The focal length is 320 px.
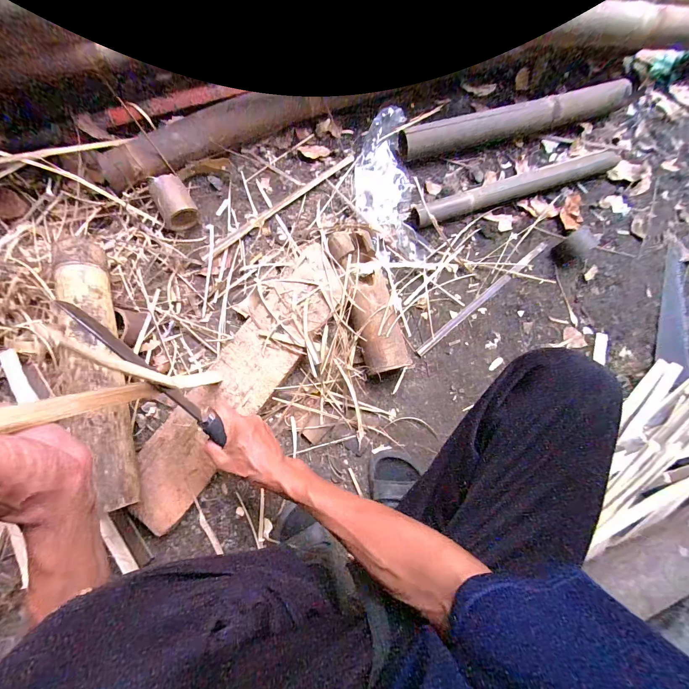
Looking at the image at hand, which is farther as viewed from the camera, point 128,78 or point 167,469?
point 128,78

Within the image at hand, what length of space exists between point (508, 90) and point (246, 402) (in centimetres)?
93.7

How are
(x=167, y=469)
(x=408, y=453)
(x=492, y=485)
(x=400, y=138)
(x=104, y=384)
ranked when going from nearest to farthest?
(x=492, y=485)
(x=104, y=384)
(x=167, y=469)
(x=408, y=453)
(x=400, y=138)

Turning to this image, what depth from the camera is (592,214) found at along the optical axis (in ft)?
2.450

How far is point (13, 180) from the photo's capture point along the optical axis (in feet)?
2.161

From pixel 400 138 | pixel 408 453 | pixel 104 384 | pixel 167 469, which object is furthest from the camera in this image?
pixel 400 138

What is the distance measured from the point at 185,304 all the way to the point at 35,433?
0.443 meters

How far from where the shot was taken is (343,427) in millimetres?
619

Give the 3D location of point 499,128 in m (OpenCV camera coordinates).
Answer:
(0.350, -0.488, 0.734)

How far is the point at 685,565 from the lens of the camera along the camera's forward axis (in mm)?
501

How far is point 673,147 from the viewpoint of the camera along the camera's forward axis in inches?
31.14

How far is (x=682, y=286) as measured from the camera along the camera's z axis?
73.3 centimetres

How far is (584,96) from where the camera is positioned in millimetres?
701

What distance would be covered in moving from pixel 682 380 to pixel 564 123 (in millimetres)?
609

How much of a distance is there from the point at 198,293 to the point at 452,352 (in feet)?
1.735

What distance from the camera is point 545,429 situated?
13.46 inches

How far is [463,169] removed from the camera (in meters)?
0.743

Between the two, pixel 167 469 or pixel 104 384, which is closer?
pixel 104 384

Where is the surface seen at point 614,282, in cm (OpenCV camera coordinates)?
(61.0, -14.0, 73.2)

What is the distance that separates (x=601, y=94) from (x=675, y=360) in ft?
1.955

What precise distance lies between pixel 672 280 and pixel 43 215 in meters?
1.358

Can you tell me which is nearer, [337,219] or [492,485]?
[492,485]

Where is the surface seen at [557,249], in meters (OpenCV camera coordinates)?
(0.471, -0.211, 0.718)
